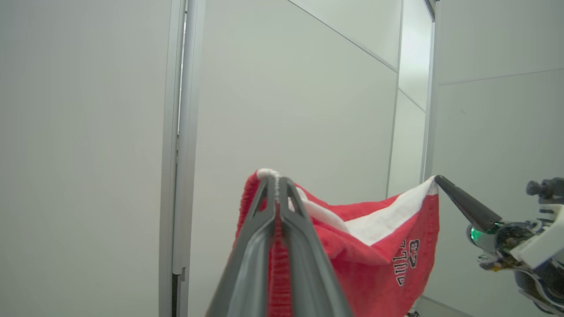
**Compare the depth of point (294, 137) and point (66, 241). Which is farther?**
point (294, 137)

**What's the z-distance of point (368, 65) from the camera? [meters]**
0.850

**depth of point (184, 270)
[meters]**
0.500

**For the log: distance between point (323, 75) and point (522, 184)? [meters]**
0.811

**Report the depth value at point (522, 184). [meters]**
0.730

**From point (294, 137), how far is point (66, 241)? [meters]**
0.561

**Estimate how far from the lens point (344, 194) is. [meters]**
0.842

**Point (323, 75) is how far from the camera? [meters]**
0.718

